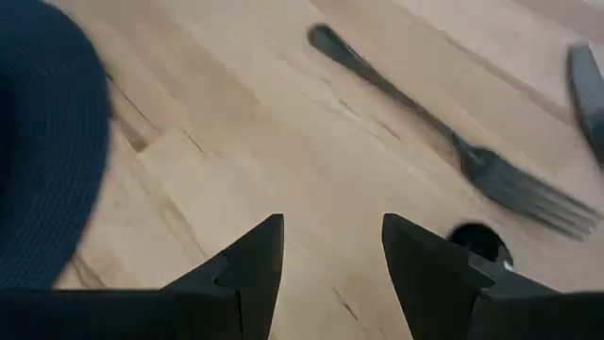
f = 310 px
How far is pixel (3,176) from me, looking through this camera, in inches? 8
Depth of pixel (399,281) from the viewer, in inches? 4
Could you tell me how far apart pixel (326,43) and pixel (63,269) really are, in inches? 9
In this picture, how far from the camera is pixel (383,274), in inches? 7
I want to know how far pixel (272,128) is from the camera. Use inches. 8
